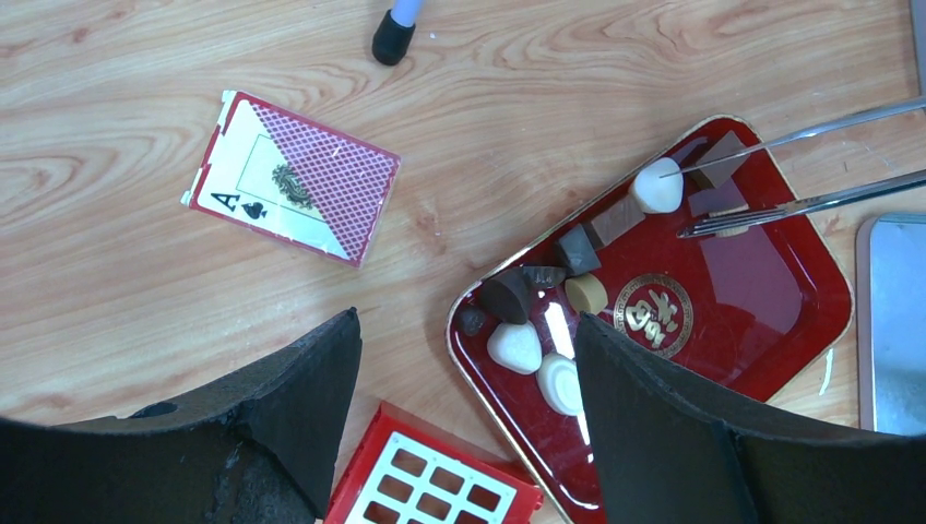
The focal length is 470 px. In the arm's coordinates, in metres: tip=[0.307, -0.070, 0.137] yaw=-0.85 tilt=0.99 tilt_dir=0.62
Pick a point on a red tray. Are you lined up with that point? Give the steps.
Red tray: pixel (754, 286)
Where the gripper would land if lowered straight down: (432, 316)
Offset right in the image ≈ 0.215 m
Offset up in the image ≈ 0.022 m
Image right, in the arm's axes = (cos(yaw), sin(yaw)) = (cos(-0.85), sin(-0.85)) = (0.660, -0.751)
Image up, in the arm's axes = (-sin(yaw), cos(yaw)) = (0.751, 0.660)
Move = offset right * image right + offset up * image up = 0.215 * (0.660, -0.751) + 0.022 * (0.751, 0.660) = (0.158, -0.147) m
Goal = tip + move = (0.307, -0.070) + (0.158, -0.147) = (0.465, -0.217) m
Distance to move = sqrt(0.158^2 + (-0.147)^2) = 0.216 m
Lined up (within 0.02 m)? 0.216 >= 0.02, so no
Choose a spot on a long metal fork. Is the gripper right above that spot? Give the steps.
Long metal fork: pixel (744, 217)
Where the gripper would land if lowered straight down: (432, 316)
Offset right in the image ≈ 0.161 m
Offset up in the image ≈ 0.054 m
Image right, in the arm's axes = (cos(yaw), sin(yaw)) = (cos(-0.85), sin(-0.85)) = (0.660, -0.751)
Image up, in the arm's axes = (-sin(yaw), cos(yaw)) = (0.751, 0.660)
Move = offset right * image right + offset up * image up = 0.161 * (0.660, -0.751) + 0.054 * (0.751, 0.660) = (0.147, -0.085) m
Goal = tip + move = (0.307, -0.070) + (0.147, -0.085) = (0.454, -0.155) m
Distance to move = sqrt(0.147^2 + (-0.085)^2) = 0.170 m
Lined up (within 0.02 m)? 0.170 >= 0.02, so no
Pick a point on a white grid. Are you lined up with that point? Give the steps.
White grid: pixel (400, 442)
Where the gripper would land if lowered straight down: (432, 316)
Offset right in the image ≈ -0.018 m
Offset up in the image ≈ -0.063 m
Image right, in the arm's axes = (cos(yaw), sin(yaw)) = (cos(-0.85), sin(-0.85)) = (0.660, -0.751)
Image up, in the arm's axes = (-sin(yaw), cos(yaw)) = (0.751, 0.660)
Move = offset right * image right + offset up * image up = -0.018 * (0.660, -0.751) + (-0.063) * (0.751, 0.660) = (-0.059, -0.028) m
Goal = tip + move = (0.307, -0.070) + (-0.059, -0.028) = (0.248, -0.098) m
Distance to move = sqrt((-0.059)^2 + (-0.028)^2) = 0.065 m
Lined up (within 0.02 m)? 0.065 >= 0.02, so no
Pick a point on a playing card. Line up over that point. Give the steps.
Playing card: pixel (294, 180)
Where the gripper would land if lowered straight down: (432, 316)
Offset right in the image ≈ -0.075 m
Offset up in the image ≈ 0.070 m
Image right, in the arm's axes = (cos(yaw), sin(yaw)) = (cos(-0.85), sin(-0.85)) = (0.660, -0.751)
Image up, in the arm's axes = (-sin(yaw), cos(yaw)) = (0.751, 0.660)
Move = offset right * image right + offset up * image up = -0.075 * (0.660, -0.751) + 0.070 * (0.751, 0.660) = (0.003, 0.103) m
Goal = tip + move = (0.307, -0.070) + (0.003, 0.103) = (0.310, 0.033) m
Distance to move = sqrt(0.003^2 + 0.103^2) = 0.103 m
Already lined up (within 0.02 m)? 0.103 >= 0.02, so no
